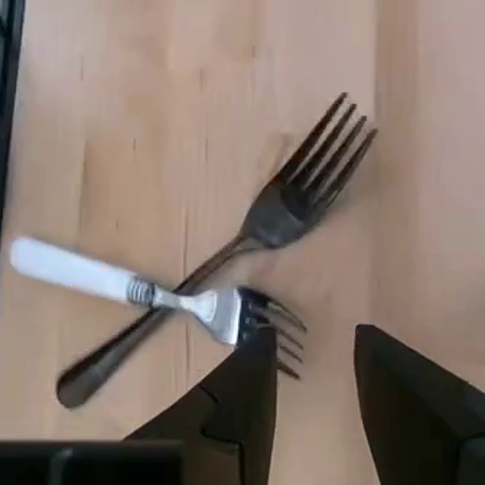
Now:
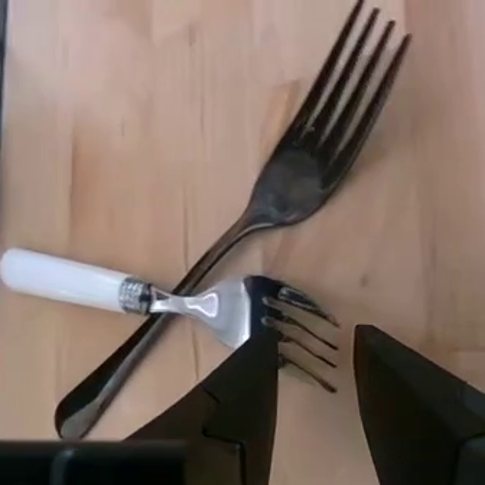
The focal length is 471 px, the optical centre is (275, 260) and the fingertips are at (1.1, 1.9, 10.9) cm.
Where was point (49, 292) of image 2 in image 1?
[57, 279]
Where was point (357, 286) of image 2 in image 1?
[322, 302]
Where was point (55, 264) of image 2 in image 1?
[65, 256]
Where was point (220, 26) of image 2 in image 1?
[227, 76]
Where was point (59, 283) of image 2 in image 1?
[68, 273]
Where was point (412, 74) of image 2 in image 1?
[375, 153]
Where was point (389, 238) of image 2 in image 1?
[348, 268]
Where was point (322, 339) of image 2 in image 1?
[292, 339]
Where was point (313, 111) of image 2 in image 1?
[300, 164]
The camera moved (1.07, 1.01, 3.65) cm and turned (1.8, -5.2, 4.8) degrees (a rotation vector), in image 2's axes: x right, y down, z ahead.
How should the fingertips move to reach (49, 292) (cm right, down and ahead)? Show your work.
In image 1: (57, 279)
Lens distortion: small
Corrected for the turn = (57, 279) rotated by (-1.8, 5.2, -4.8) degrees = (109, 309)
Shift in x = 109 - 49 = 60 px
Pixels from centre = 109 - 275 = -166 px
Depth = (focal length * move right - pixels from centre * move ahead) / shift = (471 * 1.07 - (-166) * 3.65) / 60 = (503.97 - (-605.9)) / 60 = 1109.87 / 60 = 18.5 cm
Right of the camera = (x - centre x) * depth / focal length = (49 - 275) * 18.5 / 471 = -8.9 cm
Down from the camera = (y - centre y) * depth / focal length = (292 - 260) * 18.5 / 471 = 1.3 cm
Offset = (right, down, depth) - fingertips = (-8.9, 1.3, 18.5) - (1.1, 1.9, 10.9) = (-10.0, -0.6, 7.6) cm
Between the fingers? no
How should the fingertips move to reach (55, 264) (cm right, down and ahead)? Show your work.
In image 1: (65, 256)
Lens distortion: small
Corrected for the turn = (65, 256) rotated by (-1.8, 5.2, -4.8) degrees = (115, 286)
Shift in x = 115 - 55 = 60 px
Pixels from centre = 115 - 275 = -160 px
Depth = (focal length * move right - pixels from centre * move ahead) / shift = (471 * 1.07 - (-160) * 3.65) / 60 = (503.97 - (-584)) / 60 = 1087.97 / 60 = 18.1 cm
Right of the camera = (x - centre x) * depth / focal length = (55 - 275) * 18.1 / 471 = -8.5 cm
Down from the camera = (y - centre y) * depth / focal length = (264 - 260) * 18.1 / 471 = 0.2 cm
Offset = (right, down, depth) - fingertips = (-8.5, 0.2, 18.1) - (1.1, 1.9, 10.9) = (-9.6, -1.7, 7.2) cm
Between the fingers? no
